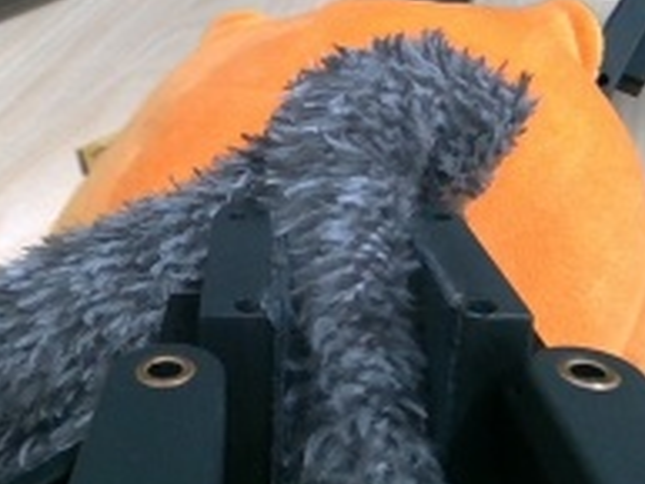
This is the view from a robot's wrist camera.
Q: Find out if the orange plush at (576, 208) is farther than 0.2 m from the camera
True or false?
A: False
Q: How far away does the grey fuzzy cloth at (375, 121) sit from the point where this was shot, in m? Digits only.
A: 0.097
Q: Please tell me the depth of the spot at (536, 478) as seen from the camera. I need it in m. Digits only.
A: 0.069
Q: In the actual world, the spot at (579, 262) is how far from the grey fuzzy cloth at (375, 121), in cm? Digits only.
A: 4.1
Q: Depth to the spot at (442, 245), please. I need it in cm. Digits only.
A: 8.7
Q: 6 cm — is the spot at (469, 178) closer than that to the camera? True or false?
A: False
